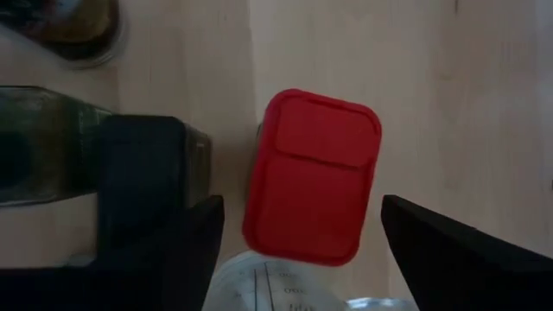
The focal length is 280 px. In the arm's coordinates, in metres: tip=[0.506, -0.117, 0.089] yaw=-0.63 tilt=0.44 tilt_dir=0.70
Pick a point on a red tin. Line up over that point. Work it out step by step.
Red tin: pixel (312, 176)
Going straight down, the gripper lands at: (304, 207)
Gap right in the picture ≈ 0.003 m
Gap up in the picture ≈ 0.012 m
Picture right, in the arm's axes = (cos(yaw), sin(yaw)) = (cos(-0.63), sin(-0.63)) = (0.808, -0.589)
Picture up, in the arm's axes = (-sin(yaw), cos(yaw)) = (0.589, 0.808)
Move = gap right · picture right + gap up · picture up = 0.003 · (0.808, -0.589) + 0.012 · (0.589, 0.808) = (0.009, 0.008) m
New position = tip + move = (0.506, -0.117) + (0.009, 0.008) = (0.515, -0.109) m
Length of the move = √(0.009² + 0.008²) = 0.012 m
Lined up already (within 0.02 m)? 0.012 < 0.02, so yes
